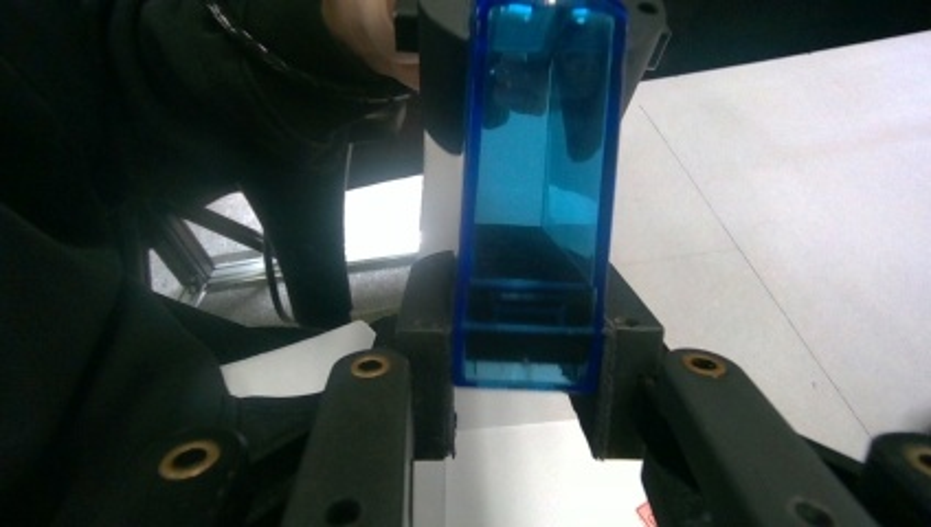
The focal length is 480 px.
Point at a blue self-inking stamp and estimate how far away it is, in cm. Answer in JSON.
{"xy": [563, 174], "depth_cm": 7.2}
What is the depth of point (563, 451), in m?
0.211
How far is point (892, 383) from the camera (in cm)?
20.9
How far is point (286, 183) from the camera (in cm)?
37.8
